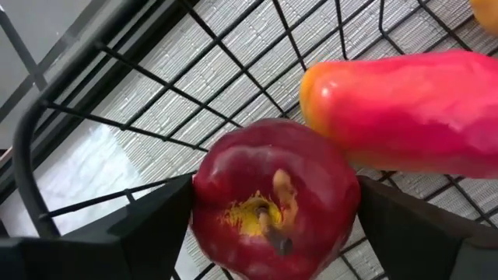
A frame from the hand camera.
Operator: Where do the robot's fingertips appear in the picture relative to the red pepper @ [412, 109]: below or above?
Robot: Below.
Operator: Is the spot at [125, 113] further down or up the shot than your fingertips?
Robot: Up.
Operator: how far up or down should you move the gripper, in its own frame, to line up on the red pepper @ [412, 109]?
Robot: 3.3 centimetres up.
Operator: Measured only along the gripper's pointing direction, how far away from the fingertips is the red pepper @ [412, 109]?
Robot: 0.7 centimetres.
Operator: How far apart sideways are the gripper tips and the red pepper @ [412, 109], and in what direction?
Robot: 5.8 centimetres right.
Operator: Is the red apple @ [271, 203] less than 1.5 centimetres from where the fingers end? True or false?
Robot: False.
